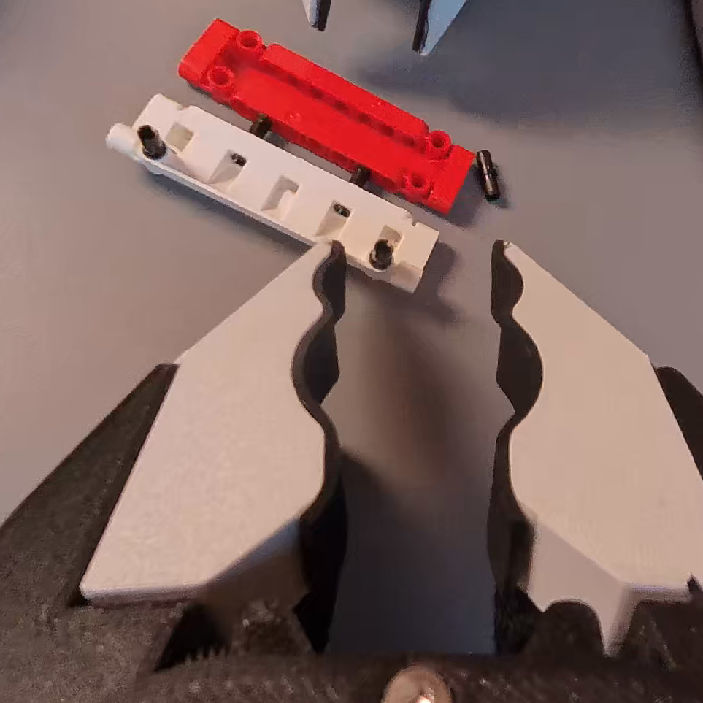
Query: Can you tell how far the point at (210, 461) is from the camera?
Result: 0.082 m
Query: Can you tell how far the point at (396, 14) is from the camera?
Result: 0.193 m
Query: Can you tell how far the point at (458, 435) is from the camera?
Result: 0.161 m
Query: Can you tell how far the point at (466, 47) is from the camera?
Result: 0.193 m
